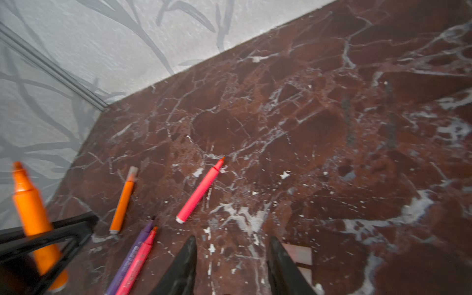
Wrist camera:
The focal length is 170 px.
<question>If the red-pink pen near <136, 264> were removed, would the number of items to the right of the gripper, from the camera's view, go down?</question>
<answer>no</answer>
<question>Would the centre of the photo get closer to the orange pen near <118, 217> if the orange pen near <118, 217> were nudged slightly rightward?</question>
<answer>yes</answer>
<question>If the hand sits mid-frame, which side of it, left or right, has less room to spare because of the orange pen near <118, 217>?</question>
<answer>left</answer>
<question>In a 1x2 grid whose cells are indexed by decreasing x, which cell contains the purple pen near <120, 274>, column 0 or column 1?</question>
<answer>column 1</answer>
